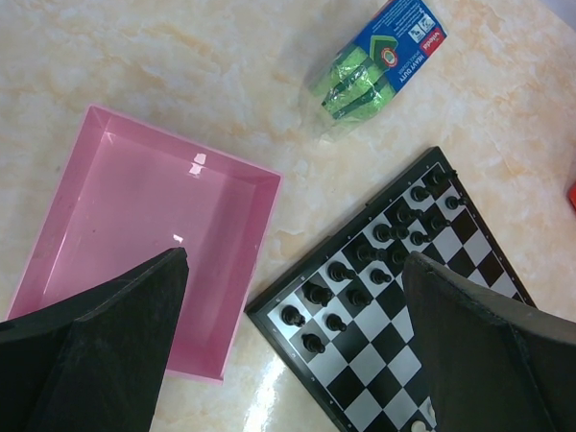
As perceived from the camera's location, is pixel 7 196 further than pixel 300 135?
No

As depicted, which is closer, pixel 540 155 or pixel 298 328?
pixel 298 328

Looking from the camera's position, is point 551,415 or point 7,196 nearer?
point 551,415

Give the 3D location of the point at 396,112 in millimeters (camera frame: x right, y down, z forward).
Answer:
(124, -118, 425)

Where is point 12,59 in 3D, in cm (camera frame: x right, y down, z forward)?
(-22.4, -12.7, 30.1)

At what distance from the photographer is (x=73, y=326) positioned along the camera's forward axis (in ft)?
0.250

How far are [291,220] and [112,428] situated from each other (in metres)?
0.292

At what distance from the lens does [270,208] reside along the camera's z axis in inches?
11.61

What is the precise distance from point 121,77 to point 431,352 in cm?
33.0

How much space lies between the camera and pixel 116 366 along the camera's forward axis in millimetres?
94

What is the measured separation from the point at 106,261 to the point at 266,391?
7.52 inches

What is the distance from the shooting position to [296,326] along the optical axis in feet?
1.168

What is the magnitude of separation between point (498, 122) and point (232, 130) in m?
0.347

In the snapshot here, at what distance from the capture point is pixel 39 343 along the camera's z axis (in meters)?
0.066

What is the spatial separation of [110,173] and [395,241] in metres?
0.282

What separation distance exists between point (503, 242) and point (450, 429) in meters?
0.433

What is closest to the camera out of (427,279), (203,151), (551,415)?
(551,415)

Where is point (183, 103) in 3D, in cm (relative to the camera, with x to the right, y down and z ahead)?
(-9.6, -10.4, 34.5)

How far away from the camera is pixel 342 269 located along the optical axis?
1.172 feet

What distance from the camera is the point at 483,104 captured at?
47.0 centimetres

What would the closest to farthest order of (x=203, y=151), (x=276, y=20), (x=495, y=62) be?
(x=203, y=151) → (x=276, y=20) → (x=495, y=62)

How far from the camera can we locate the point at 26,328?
7.2 cm

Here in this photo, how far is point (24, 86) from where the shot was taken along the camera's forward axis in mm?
303
